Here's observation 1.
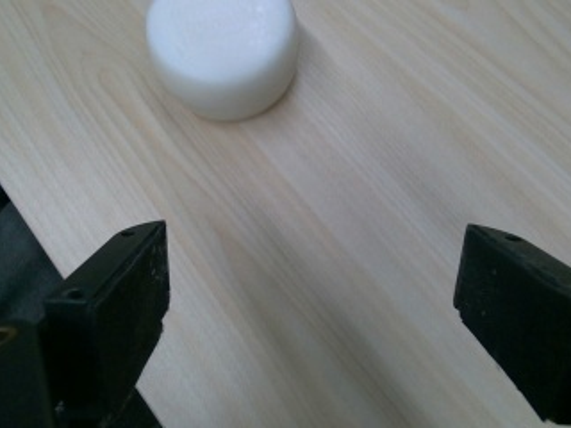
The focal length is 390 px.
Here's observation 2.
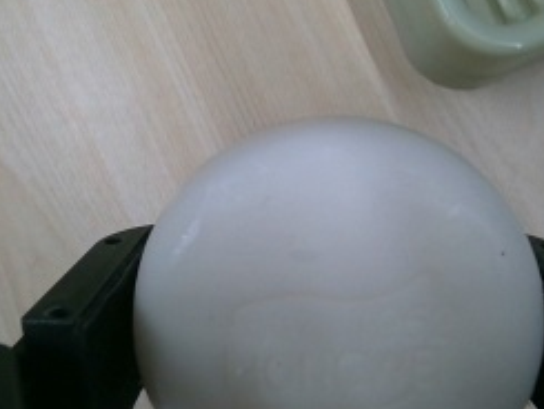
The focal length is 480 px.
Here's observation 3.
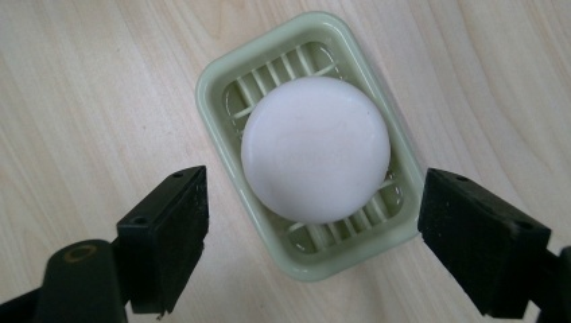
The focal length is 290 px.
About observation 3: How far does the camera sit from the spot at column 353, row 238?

0.151m

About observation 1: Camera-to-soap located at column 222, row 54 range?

0.154m

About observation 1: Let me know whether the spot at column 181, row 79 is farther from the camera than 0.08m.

Yes

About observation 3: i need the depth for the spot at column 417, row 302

0.173m

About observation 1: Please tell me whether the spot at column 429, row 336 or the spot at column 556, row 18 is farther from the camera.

The spot at column 556, row 18

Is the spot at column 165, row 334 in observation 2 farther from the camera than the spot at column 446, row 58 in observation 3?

No

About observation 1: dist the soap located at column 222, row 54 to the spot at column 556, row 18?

0.170m

